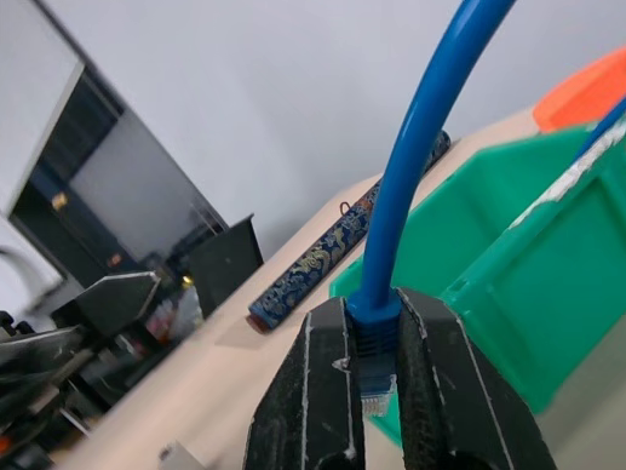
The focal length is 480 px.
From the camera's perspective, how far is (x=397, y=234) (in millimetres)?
79

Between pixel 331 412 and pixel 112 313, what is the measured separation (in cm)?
22.4

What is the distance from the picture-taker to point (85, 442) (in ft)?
2.277

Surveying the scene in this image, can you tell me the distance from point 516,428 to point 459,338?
17 millimetres

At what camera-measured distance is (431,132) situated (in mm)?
72

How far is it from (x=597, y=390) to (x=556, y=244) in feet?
0.202

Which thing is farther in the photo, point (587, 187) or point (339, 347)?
point (587, 187)

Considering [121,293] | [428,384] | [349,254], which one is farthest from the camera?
[349,254]

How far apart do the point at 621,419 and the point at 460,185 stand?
176 mm

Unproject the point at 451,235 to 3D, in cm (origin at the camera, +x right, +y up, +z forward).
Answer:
(8.9, 0.0, 30.7)

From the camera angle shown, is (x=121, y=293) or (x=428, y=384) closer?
(x=428, y=384)

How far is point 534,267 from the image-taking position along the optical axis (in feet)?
0.634

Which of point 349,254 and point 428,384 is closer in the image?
point 428,384

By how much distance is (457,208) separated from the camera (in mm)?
310

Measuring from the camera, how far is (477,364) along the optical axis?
0.223 feet

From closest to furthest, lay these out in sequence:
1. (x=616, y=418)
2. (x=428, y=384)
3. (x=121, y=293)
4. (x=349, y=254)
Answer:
(x=428, y=384) < (x=616, y=418) < (x=121, y=293) < (x=349, y=254)

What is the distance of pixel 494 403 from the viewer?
2.41 inches

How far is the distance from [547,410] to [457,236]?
5.31 inches

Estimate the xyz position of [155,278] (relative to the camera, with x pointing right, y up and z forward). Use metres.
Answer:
(-0.083, -0.023, 0.252)

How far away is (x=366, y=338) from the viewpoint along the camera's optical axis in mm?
88

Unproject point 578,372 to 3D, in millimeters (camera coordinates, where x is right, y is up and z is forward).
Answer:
(115, -60, 201)

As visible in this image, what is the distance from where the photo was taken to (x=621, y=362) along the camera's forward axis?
0.191 meters

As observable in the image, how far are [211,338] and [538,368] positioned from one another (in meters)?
0.572
